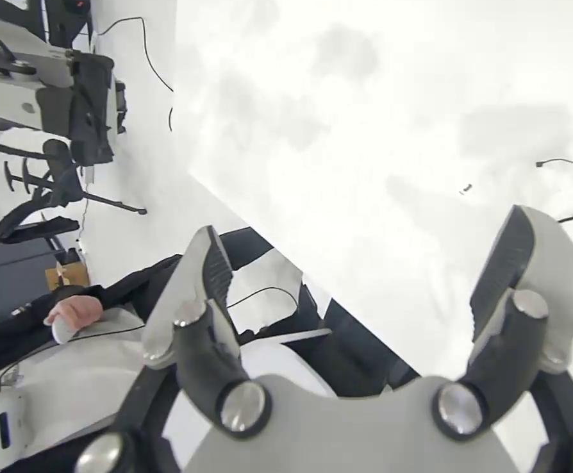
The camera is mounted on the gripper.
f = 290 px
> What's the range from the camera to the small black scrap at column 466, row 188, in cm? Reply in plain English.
The small black scrap at column 466, row 188 has a depth from the camera of 21.1 centimeters.
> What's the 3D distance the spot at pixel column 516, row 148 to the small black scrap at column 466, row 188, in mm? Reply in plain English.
A straight line from the spot at pixel column 516, row 148 to the small black scrap at column 466, row 188 would be 49 millimeters long.
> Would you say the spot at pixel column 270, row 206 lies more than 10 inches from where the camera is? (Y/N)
Y.
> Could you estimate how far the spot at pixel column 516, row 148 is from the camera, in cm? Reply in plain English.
In camera coordinates, the spot at pixel column 516, row 148 has a depth of 17.6 centimeters.
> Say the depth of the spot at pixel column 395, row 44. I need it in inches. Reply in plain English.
The estimated depth of the spot at pixel column 395, row 44 from the camera is 8.6 inches.
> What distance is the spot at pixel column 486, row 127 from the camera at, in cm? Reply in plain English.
The depth of the spot at pixel column 486, row 127 is 18.7 centimeters.
